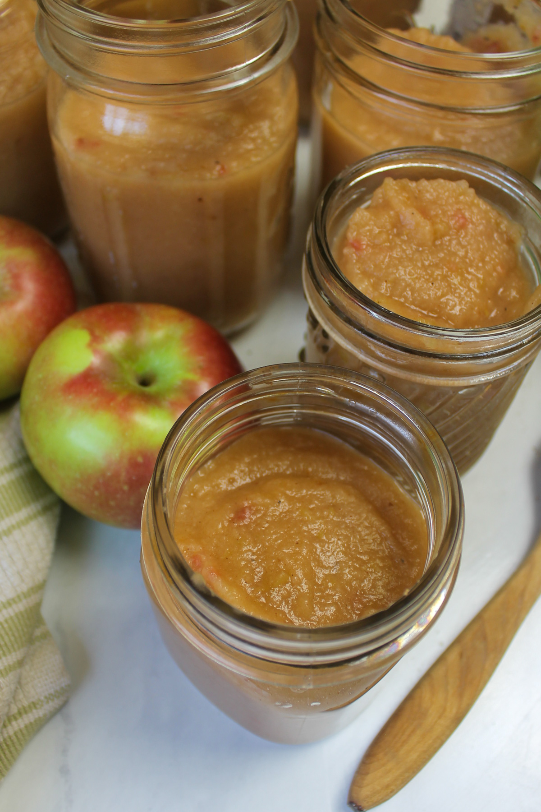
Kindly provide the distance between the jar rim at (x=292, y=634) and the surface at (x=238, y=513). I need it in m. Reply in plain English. A string stretched from the jar rim at (x=292, y=634) to the surface at (x=238, y=513) would measure 0.057 meters.
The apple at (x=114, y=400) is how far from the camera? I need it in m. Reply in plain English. Measured from the camera, the apple at (x=114, y=400) is 0.366 meters away.
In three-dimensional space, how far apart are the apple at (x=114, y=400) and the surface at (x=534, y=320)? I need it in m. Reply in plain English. The Euclidean distance from the apple at (x=114, y=400) to the surface at (x=534, y=320) measures 0.137 meters.
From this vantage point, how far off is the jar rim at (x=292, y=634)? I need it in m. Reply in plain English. The camera sees the jar rim at (x=292, y=634) at a depth of 0.274 meters.
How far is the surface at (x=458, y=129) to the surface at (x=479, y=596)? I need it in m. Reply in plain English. The surface at (x=458, y=129) and the surface at (x=479, y=596) are 0.164 meters apart.
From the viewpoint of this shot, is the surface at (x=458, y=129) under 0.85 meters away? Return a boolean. true
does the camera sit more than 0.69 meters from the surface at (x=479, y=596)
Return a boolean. false
